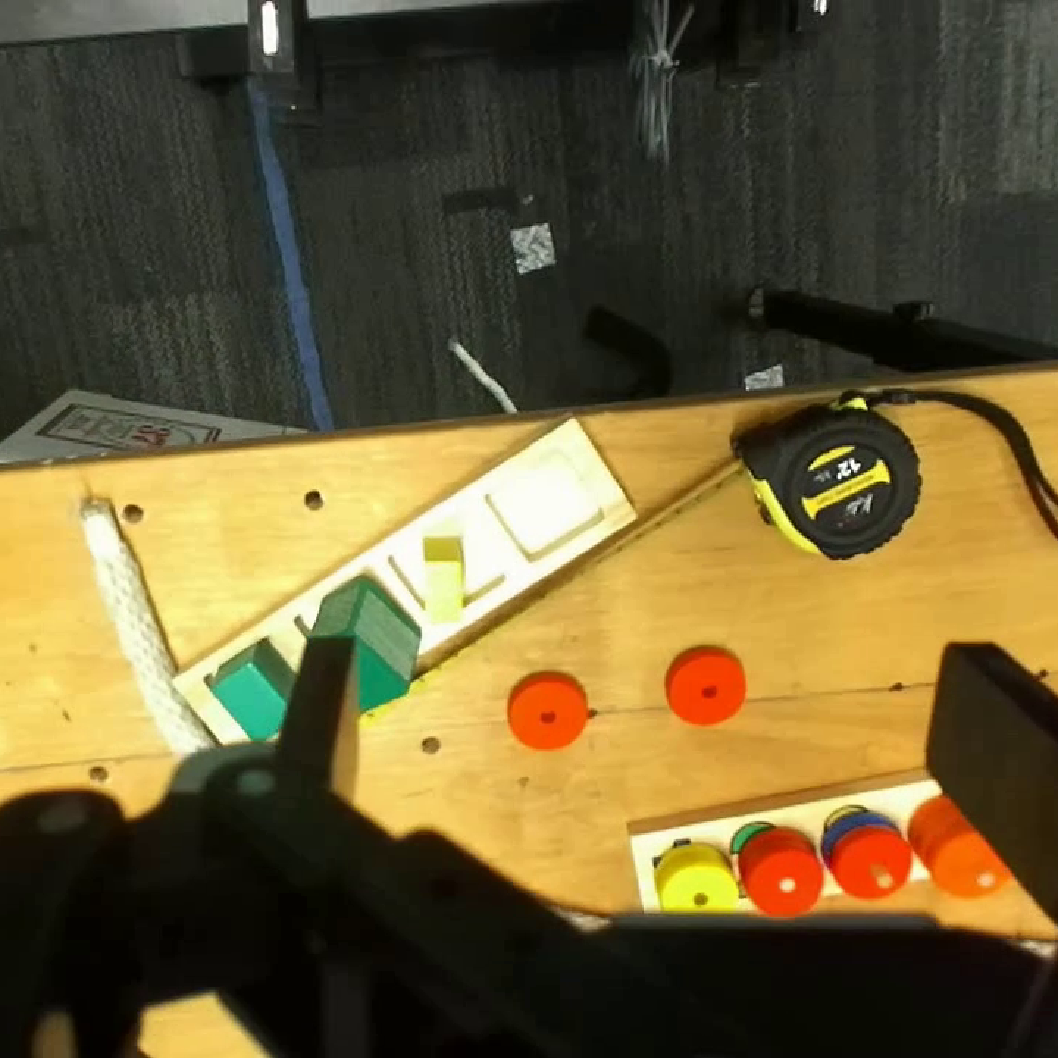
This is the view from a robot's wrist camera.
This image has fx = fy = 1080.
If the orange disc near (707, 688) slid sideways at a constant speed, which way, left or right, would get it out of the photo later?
left
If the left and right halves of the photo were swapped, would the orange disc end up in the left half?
yes
